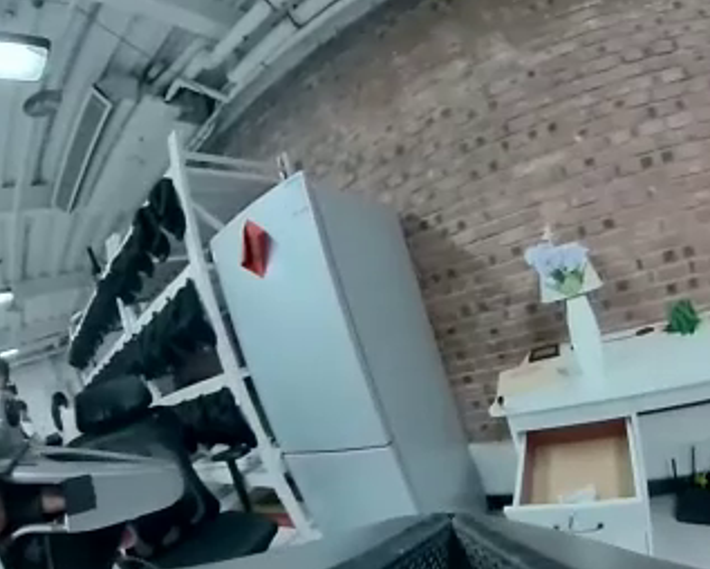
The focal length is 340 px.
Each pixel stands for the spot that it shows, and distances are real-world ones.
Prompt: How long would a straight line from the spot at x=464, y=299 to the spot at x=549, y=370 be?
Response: 65.0 cm

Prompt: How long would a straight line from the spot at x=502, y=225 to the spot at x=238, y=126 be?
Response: 177.7 cm

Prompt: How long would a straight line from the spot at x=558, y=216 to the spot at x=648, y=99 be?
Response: 57.3 cm

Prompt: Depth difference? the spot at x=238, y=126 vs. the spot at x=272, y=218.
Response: 107.0 cm

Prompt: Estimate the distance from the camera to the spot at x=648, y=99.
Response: 89.1 cm

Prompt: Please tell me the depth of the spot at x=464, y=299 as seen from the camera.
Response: 137.6 cm

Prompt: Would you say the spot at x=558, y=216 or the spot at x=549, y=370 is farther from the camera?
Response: the spot at x=558, y=216

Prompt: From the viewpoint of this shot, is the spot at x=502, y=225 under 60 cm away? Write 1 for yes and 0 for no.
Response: 0

